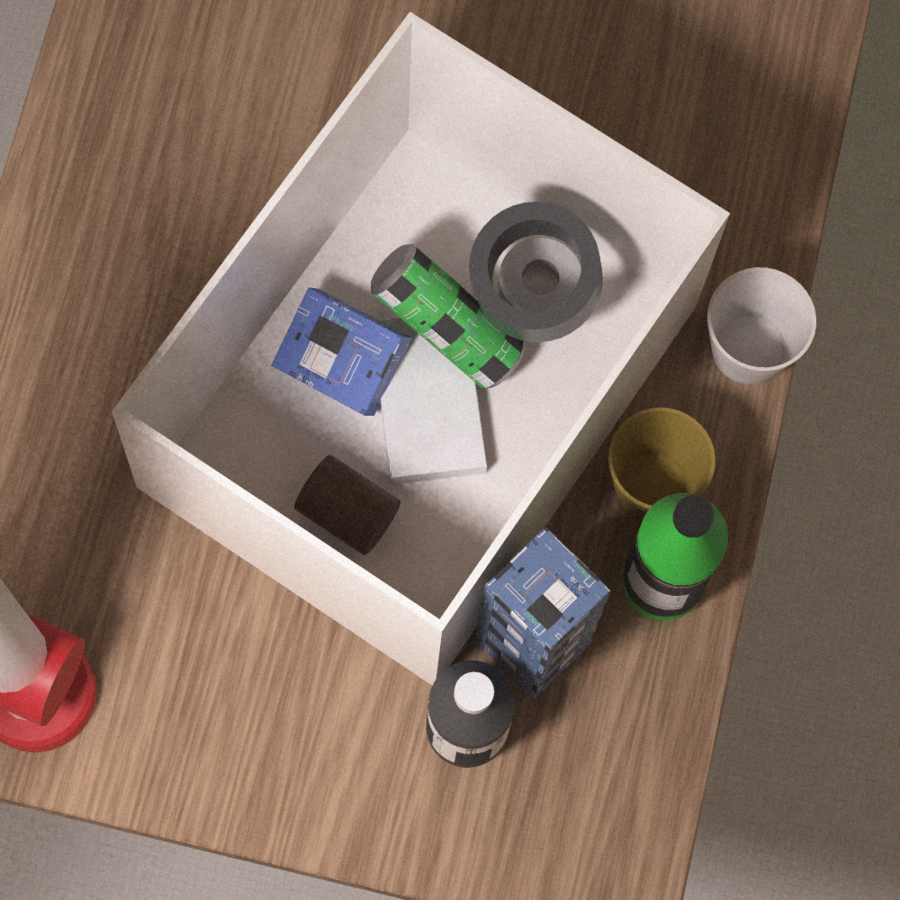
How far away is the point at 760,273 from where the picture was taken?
2.17 m

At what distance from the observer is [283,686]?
2141 millimetres

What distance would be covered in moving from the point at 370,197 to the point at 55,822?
1000 mm

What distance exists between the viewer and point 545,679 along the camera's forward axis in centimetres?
209.2

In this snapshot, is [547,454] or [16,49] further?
[16,49]

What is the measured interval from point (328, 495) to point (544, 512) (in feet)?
0.58

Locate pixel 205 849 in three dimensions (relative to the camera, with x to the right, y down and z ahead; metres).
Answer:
(-0.197, 0.322, 2.114)

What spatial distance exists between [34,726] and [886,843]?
1.22 metres

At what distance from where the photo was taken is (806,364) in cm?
310.8

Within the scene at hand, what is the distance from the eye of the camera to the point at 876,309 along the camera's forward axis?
3.13m

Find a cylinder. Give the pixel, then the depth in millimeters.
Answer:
(346, 504), 2126 millimeters

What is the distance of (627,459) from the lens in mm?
2190

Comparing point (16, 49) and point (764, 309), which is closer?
point (764, 309)

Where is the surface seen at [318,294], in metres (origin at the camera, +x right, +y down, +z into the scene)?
(-0.109, -0.129, 2.174)

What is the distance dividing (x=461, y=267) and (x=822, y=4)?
409 mm

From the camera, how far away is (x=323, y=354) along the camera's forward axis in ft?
7.13

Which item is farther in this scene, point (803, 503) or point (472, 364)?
point (803, 503)

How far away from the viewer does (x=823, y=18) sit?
232.0 cm

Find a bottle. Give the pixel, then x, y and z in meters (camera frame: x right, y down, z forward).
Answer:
(469, 713), at (0.015, 0.201, 1.995)
